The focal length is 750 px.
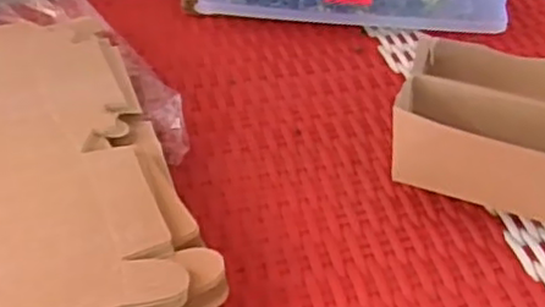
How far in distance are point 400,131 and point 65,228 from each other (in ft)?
0.65

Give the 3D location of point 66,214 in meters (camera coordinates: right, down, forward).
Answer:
(-0.115, 0.034, 0.427)

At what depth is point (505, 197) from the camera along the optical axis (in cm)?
43.8

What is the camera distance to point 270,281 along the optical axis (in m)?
0.43

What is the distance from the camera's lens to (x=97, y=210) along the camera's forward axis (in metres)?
0.43

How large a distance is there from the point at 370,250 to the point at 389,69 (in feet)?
0.65

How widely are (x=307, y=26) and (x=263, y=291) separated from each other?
30.1 cm

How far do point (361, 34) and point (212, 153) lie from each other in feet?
0.66

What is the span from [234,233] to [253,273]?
3.3 cm

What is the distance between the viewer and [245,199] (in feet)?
1.59

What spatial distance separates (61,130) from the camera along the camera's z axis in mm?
480

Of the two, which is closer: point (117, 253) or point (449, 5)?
point (117, 253)

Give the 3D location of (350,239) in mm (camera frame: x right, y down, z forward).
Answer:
(48, 52, 459)

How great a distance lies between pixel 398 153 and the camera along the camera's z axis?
1.473ft

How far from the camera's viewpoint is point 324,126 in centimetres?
54.4

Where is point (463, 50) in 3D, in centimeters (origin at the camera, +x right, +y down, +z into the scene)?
(15.2, -8.2, 58.3)

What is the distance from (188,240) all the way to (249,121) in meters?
0.15

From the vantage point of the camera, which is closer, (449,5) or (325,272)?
(325,272)

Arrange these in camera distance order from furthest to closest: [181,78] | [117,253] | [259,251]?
[181,78]
[259,251]
[117,253]

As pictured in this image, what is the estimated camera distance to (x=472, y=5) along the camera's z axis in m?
0.66

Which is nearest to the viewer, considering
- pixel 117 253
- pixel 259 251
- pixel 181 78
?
pixel 117 253

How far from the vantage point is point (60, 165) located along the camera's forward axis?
455mm

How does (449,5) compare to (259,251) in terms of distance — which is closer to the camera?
(259,251)
